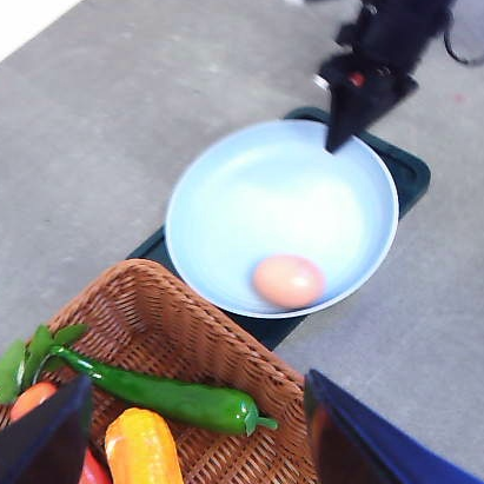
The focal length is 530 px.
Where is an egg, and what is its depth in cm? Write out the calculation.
Pixel: (289, 280)
Opposite edges: (253, 281), (324, 281)
Span in the image = 324 - 253 = 71 px
Real span ~ 5.9 cm
Distance from the camera = focal length * real span / span in the image = 530 * 5.9 / 71 = 44.0 cm
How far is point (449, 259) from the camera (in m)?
0.455
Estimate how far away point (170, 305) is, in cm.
43.1
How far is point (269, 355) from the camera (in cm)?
37.6
